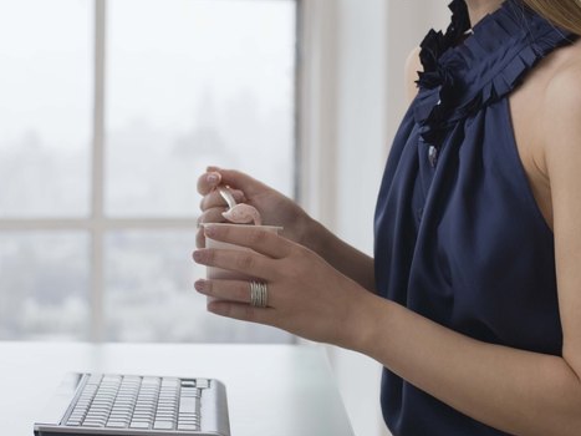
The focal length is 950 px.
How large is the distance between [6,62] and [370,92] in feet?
3.09

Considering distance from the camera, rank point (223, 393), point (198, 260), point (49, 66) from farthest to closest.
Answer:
point (49, 66), point (223, 393), point (198, 260)

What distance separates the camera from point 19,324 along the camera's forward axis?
8.14 ft

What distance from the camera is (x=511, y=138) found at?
1.08m

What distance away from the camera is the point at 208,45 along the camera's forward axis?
2.55m

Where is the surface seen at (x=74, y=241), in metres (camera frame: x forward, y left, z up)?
(2.46, 0.57, -0.06)

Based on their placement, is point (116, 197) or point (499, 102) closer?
point (499, 102)

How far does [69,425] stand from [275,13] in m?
1.81

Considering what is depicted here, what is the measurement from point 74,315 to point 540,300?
167cm

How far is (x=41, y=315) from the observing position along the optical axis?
8.14ft

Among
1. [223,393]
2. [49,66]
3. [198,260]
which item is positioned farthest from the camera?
[49,66]

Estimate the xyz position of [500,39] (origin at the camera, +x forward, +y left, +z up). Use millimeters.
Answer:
(1159, -252, 215)

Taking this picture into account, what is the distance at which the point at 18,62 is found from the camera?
242cm

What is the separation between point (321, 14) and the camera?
8.23 feet

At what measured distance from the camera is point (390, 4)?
2.12 m

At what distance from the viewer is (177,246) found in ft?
8.39

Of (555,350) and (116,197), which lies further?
(116,197)

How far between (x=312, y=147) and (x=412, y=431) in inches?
59.2

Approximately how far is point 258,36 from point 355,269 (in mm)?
1283

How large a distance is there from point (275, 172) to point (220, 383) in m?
1.43

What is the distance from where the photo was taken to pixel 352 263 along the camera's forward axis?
144 cm

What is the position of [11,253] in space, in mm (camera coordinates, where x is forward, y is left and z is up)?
(2444, 730, -93)

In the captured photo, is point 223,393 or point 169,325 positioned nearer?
point 223,393
